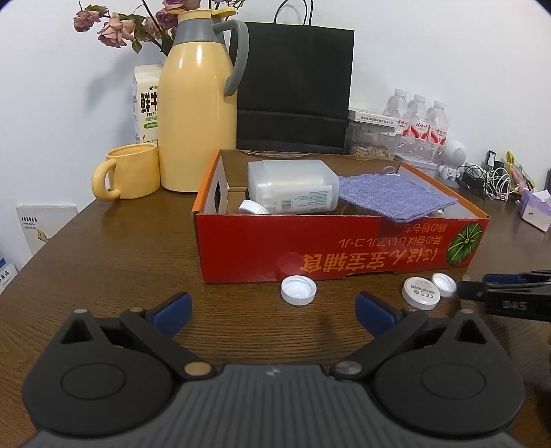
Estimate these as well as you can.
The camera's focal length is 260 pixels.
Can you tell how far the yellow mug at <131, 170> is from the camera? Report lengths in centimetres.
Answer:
35.8 centimetres
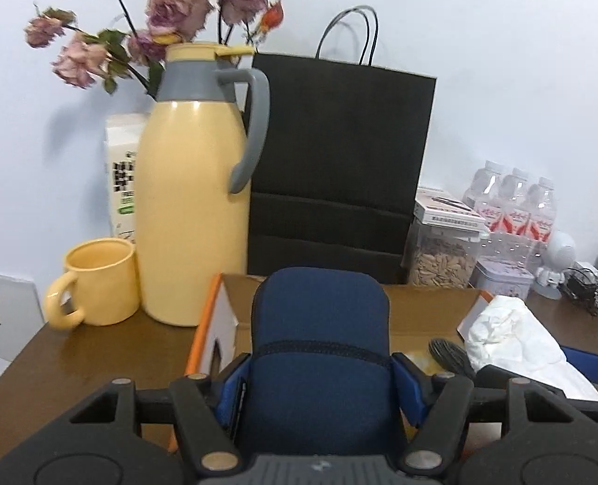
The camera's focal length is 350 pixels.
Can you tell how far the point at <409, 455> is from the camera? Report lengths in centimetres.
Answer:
5.6 centimetres
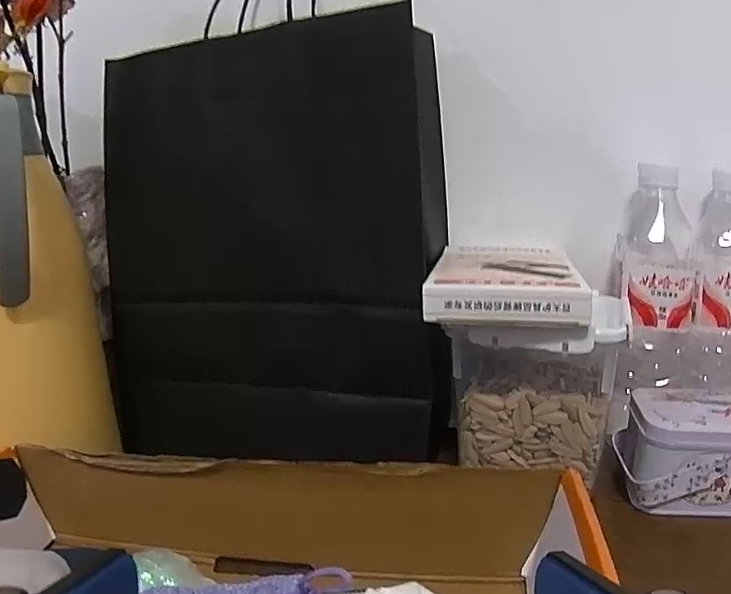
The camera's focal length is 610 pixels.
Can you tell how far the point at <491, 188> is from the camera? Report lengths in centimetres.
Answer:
48.7 centimetres
